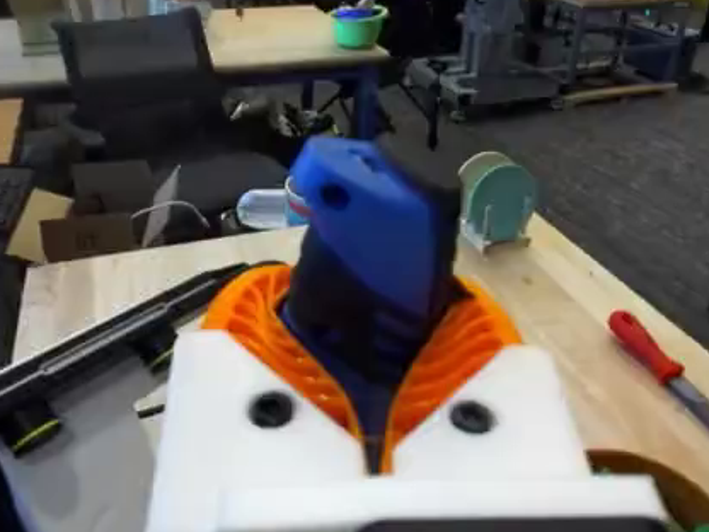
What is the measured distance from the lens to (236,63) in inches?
85.76

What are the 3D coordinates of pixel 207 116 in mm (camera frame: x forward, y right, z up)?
(2232, -530, 537)

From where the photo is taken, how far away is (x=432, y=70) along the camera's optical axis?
3810 millimetres

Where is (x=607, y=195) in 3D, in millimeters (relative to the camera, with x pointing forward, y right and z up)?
(3089, 1266, 355)

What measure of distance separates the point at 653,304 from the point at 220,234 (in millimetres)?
1748

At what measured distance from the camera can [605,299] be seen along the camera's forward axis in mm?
816

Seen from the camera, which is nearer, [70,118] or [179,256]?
[179,256]

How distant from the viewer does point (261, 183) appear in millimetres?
1870

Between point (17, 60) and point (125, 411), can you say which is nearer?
point (125, 411)

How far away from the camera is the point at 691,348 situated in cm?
73.5

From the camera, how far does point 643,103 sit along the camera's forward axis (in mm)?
4278

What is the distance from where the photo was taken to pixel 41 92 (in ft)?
6.08

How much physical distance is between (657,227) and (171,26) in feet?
7.27

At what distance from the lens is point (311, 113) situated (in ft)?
9.63

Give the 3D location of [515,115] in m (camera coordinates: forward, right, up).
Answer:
(4.039, 1.055, 0.992)

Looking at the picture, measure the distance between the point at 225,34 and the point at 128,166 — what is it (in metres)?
1.49

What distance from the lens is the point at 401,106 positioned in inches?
155.32

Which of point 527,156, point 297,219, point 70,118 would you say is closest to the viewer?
point 297,219

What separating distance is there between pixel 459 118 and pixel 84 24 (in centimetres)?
255.0

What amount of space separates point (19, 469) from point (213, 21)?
2.71 meters

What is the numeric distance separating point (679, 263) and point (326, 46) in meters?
1.69

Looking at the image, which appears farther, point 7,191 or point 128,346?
point 7,191

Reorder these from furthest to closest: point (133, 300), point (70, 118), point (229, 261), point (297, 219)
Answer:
point (70, 118) → point (297, 219) → point (229, 261) → point (133, 300)
